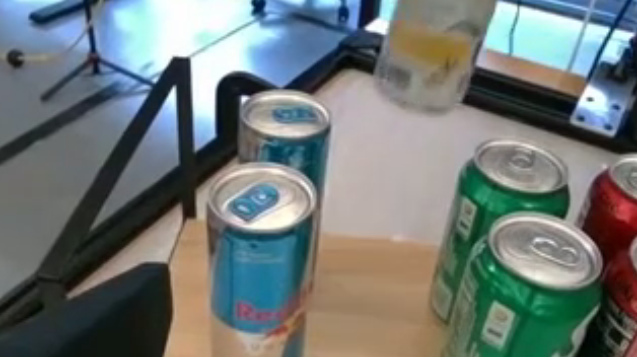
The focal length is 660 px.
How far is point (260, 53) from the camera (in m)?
2.829
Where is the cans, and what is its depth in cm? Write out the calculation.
Position in the image: (528, 325)
Opposite edges: (455, 307), (576, 348)
Apparent size = sqrt((576 - 455)^2 + (348 - 307)^2) = 128 px
Actual size: about 6.0 cm
Depth = focal length * actual size / apparent size = 660 * 6.0 / 128 = 30.9 cm
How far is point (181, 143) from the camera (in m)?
0.459
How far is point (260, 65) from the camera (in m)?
2.726
